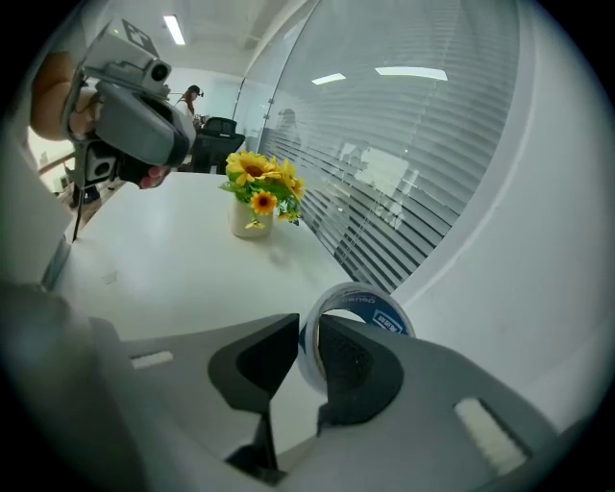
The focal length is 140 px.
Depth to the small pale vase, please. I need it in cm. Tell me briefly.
Close to 27.4 centimetres.
